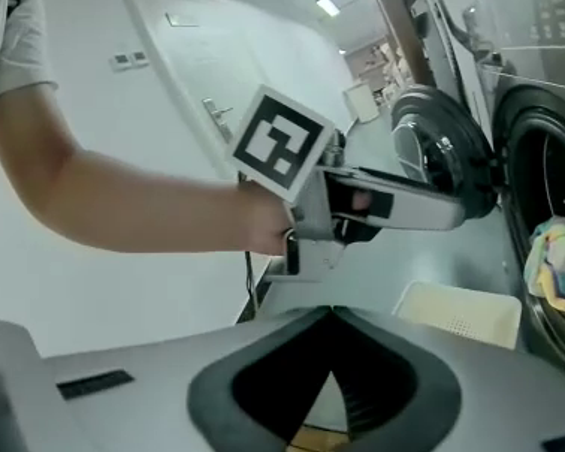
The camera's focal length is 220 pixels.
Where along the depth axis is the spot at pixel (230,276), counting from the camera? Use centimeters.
124.0 cm
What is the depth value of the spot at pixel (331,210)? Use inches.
6.9 in
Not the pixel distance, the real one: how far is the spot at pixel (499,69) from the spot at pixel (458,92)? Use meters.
0.609 m
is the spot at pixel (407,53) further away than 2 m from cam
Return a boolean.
false
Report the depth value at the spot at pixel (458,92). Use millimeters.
626 mm
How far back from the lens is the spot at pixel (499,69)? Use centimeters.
20.5 cm
